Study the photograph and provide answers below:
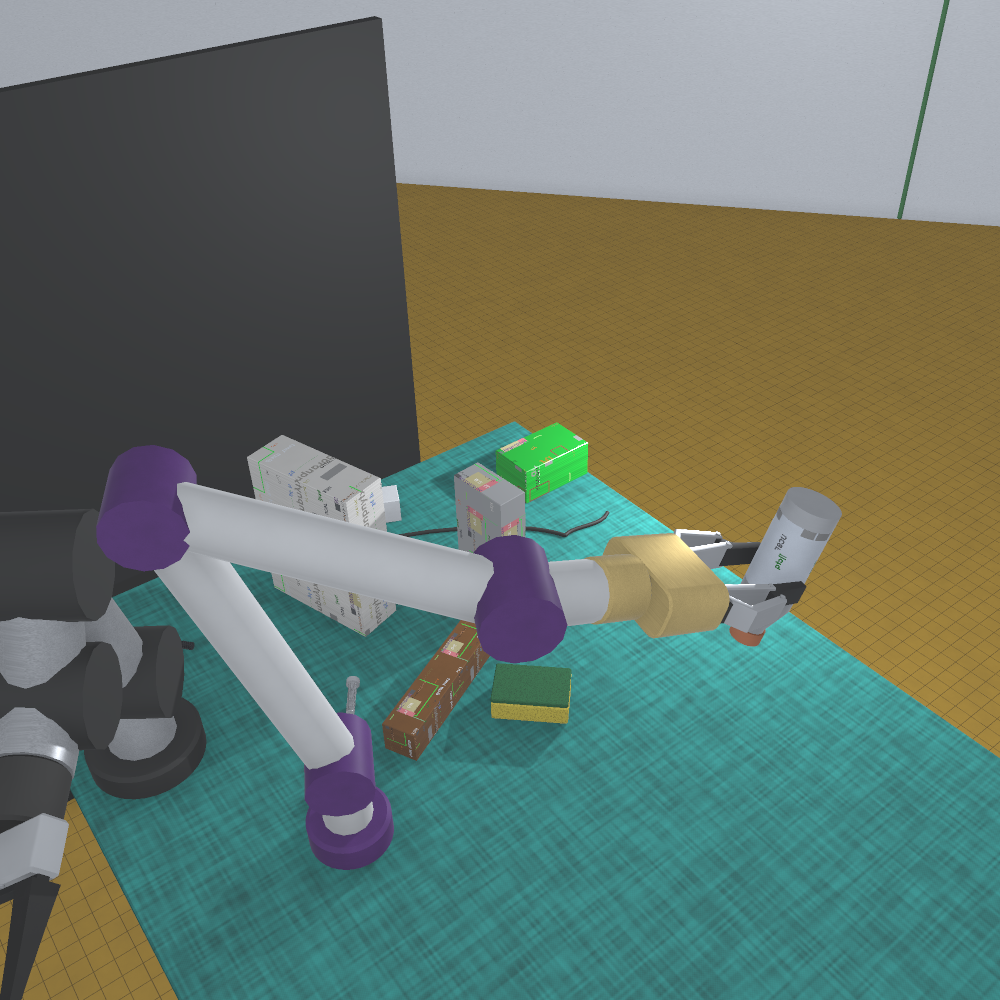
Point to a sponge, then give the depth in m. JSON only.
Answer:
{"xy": [531, 693], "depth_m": 1.148}

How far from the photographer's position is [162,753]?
1.09 metres

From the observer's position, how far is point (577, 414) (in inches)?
113.05

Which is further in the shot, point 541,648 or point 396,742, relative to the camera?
point 396,742

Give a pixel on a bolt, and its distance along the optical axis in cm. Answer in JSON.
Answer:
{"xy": [351, 695], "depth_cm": 118.0}

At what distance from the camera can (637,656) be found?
4.046ft

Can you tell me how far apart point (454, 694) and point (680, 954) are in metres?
0.37

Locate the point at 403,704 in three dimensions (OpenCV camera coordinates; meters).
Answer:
(-0.105, 0.223, 1.128)

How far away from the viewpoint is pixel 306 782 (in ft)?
3.10

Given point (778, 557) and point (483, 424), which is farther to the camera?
point (483, 424)

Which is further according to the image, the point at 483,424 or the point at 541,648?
the point at 483,424

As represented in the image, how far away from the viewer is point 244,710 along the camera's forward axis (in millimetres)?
1182

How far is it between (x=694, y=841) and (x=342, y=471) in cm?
55.3

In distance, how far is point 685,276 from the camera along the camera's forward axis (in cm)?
354.4

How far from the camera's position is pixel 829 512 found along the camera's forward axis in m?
0.88

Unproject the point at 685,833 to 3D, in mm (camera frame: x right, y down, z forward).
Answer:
(186, 335, 1039)

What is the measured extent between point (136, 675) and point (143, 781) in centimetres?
13.3

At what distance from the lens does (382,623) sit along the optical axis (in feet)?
4.23

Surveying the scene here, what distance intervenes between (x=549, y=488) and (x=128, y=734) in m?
0.67
